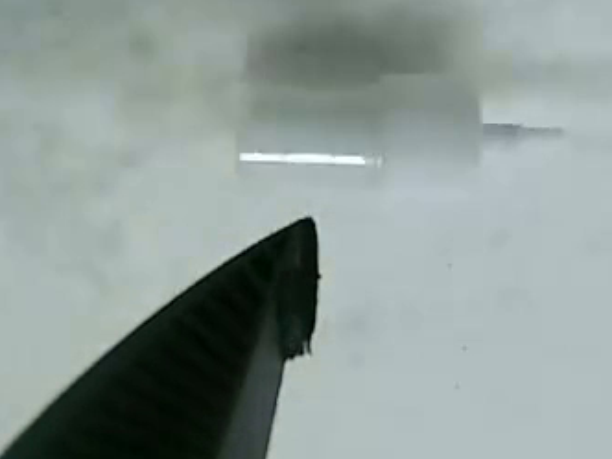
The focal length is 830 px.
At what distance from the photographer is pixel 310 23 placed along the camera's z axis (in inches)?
7.33

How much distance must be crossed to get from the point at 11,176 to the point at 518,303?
5.57 inches

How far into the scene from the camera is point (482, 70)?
0.198 metres

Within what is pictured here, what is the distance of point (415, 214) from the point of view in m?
0.218

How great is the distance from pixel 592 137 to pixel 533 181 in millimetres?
19

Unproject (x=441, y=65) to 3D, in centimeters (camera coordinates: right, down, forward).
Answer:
(3.2, -3.9, 19.5)

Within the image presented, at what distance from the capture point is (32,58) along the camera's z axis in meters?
0.183

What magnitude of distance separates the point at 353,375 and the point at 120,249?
0.264 ft

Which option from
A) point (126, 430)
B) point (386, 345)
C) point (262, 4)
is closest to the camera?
point (126, 430)

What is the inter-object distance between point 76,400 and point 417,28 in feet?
0.405

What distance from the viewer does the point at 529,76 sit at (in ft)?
0.656

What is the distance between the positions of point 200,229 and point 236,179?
17mm

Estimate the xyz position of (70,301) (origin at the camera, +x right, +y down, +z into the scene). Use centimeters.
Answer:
(-5.8, 1.8, 21.5)

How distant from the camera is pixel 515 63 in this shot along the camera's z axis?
0.198 m

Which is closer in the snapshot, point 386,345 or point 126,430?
point 126,430

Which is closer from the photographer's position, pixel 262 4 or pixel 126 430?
pixel 126 430

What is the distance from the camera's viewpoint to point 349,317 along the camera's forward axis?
23.6 centimetres

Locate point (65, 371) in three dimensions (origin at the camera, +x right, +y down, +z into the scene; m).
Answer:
(-0.062, 0.036, 0.226)

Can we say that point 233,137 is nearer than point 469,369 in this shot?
Yes

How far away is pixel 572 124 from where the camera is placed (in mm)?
209

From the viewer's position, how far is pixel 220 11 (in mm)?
183

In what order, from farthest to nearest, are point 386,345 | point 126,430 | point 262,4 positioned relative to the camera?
point 386,345
point 262,4
point 126,430

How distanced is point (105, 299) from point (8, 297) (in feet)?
0.075
